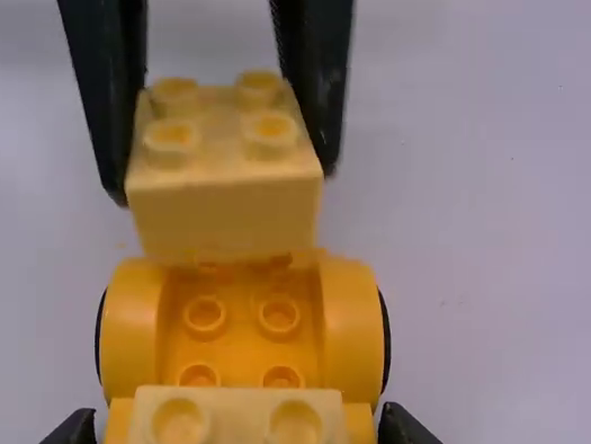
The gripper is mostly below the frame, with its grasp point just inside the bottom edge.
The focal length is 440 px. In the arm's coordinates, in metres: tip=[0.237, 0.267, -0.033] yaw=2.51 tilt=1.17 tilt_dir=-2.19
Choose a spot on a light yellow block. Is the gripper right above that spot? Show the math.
Light yellow block: pixel (223, 186)
Going straight down, the gripper lands at: (238, 433)
Offset right in the image ≈ -0.001 m
Offset up in the image ≈ 0.023 m
Image right, in the arm's axes = (cos(yaw), sin(yaw)) = (cos(2.51), sin(2.51)) = (-0.807, 0.590)
Image up, in the arm's axes = (-sin(yaw), cos(yaw)) = (-0.590, -0.807)
Move = offset right * image right + offset up * image up = -0.001 * (-0.807, 0.590) + 0.023 * (-0.590, -0.807) = (-0.013, -0.019) m
Target = tip + move = (0.237, 0.267) + (-0.013, -0.019) = (0.224, 0.248) m
Distance to move = sqrt((-0.013)^2 + (-0.019)^2) = 0.023 m
Lined up (within 0.02 m)? 0.023 >= 0.02, so no
